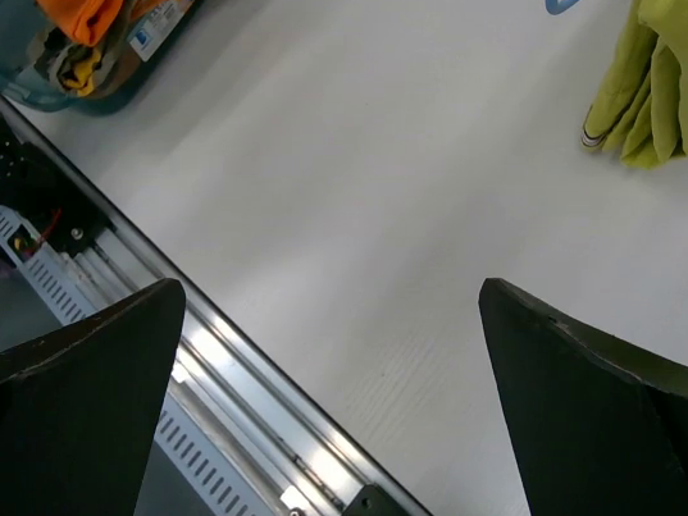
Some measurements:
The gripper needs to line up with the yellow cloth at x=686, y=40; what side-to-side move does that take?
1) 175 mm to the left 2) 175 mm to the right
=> 2) 175 mm to the right
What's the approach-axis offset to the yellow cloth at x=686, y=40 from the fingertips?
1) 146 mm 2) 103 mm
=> 1) 146 mm
